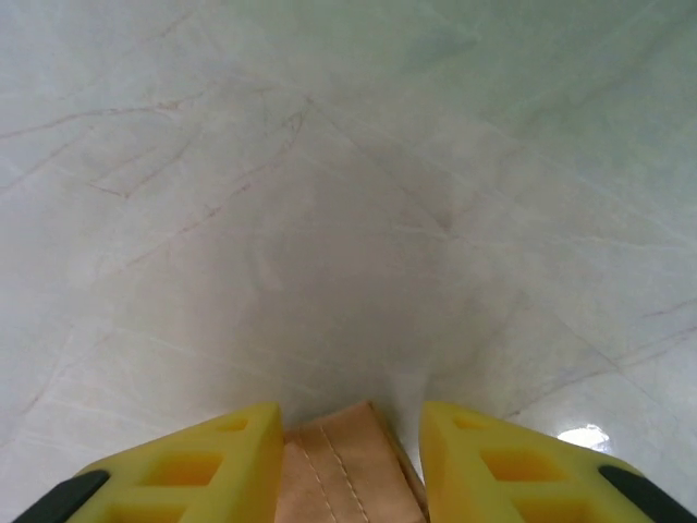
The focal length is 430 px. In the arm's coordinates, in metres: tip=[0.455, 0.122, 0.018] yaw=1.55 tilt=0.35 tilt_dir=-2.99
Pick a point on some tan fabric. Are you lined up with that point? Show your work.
Tan fabric: at (342, 467)
Where the gripper would land: (350, 424)
Offset right in the picture: about -0.002 m
Offset up in the picture: about -0.009 m
Picture right, in the arm's axes = (cos(yaw), sin(yaw)) = (cos(1.55), sin(1.55)) = (0.021, 1.000)
Picture up, in the arm's axes = (-sin(yaw), cos(yaw)) = (-1.000, 0.021)
Move = offset right * picture right + offset up * picture up = -0.002 * (0.021, 1.000) + (-0.009) * (-1.000, 0.021) = (0.009, -0.002) m
Target = tip + move = (0.455, 0.122) + (0.009, -0.002) = (0.464, 0.120) m
Distance to move = sqrt(0.009^2 + (-0.002)^2) = 0.009 m
Lined up (within 0.02 m)? 0.009 < 0.02, so yes
